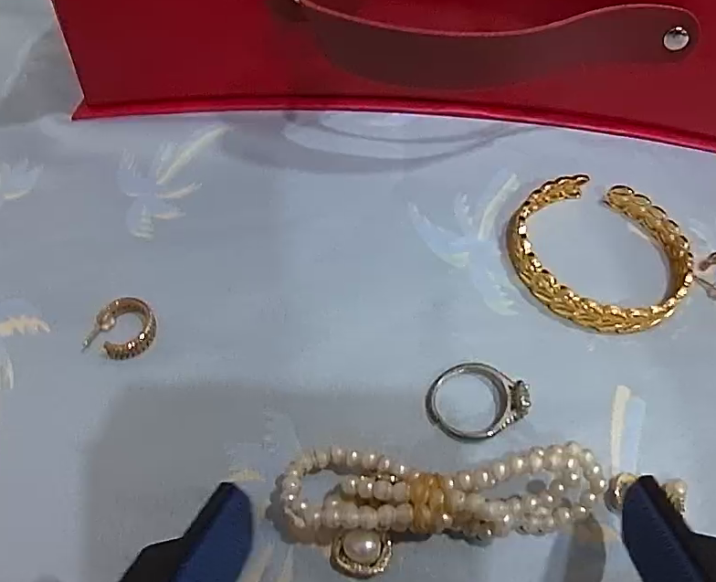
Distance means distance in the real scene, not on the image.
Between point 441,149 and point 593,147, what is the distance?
59 mm

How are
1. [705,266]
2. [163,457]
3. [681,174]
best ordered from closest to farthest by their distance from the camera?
[163,457] → [705,266] → [681,174]

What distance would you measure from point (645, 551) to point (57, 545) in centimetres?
13.3

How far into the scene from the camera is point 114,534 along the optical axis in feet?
0.380

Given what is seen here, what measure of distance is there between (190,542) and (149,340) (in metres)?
0.069

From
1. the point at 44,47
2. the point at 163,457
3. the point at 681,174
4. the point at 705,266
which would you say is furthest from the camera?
the point at 44,47

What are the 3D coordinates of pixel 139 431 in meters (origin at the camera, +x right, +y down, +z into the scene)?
(-0.056, 0.034, 0.131)

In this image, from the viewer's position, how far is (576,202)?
176mm

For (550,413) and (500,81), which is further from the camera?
(500,81)

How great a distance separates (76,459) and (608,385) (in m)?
0.141

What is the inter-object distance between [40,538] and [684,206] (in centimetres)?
22.7

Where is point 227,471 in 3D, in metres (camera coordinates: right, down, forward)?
(-0.032, 0.042, 0.125)

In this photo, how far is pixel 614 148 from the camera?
0.636 feet

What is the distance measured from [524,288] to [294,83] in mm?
112

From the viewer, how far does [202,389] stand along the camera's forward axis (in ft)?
0.451

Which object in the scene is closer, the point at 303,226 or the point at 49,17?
the point at 303,226

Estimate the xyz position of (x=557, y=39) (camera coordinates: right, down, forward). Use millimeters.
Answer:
(57, -77, 149)

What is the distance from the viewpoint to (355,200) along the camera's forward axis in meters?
0.174

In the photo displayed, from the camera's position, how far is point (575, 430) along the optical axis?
130mm

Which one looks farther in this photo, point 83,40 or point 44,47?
point 44,47

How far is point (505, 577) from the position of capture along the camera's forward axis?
0.362 feet

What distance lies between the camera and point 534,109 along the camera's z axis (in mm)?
199

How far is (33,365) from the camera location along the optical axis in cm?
14.1
